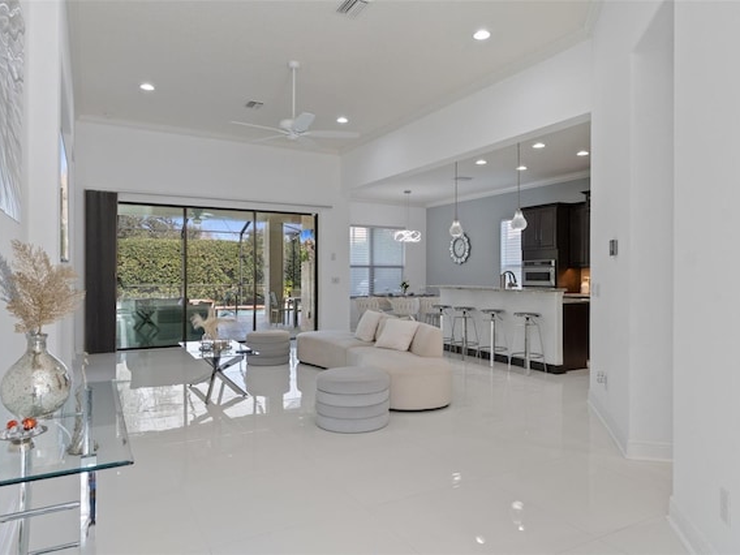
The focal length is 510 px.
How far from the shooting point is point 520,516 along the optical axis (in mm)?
2714

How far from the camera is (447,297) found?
8613mm

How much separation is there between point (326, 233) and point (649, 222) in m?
6.84

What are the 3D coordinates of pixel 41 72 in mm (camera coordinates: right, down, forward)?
(-2116, -1321, 3332)

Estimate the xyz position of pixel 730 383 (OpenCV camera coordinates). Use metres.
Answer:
(1.45, 0.43, 2.04)

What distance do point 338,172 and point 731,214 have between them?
8263 mm

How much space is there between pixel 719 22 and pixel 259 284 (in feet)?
26.5

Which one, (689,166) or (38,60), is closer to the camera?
(689,166)

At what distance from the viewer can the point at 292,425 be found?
4398mm

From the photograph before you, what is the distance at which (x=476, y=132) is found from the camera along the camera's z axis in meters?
6.35

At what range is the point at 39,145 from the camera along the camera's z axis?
130 inches

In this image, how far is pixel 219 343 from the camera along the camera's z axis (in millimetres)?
5526

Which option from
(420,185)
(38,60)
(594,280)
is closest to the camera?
(38,60)

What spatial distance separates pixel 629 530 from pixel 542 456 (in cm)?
108

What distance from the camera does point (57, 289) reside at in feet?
6.03

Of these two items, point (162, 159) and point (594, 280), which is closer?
point (594, 280)

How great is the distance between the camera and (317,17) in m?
4.71

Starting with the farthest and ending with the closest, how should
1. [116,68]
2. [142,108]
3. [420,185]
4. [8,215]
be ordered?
1. [420,185]
2. [142,108]
3. [116,68]
4. [8,215]

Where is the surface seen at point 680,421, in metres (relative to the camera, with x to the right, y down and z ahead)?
(1.57, 0.73, 2.56)

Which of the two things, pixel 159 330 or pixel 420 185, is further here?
pixel 420 185

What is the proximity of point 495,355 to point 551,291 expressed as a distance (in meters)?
1.44

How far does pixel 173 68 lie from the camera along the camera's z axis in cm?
586

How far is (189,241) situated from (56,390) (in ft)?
24.3
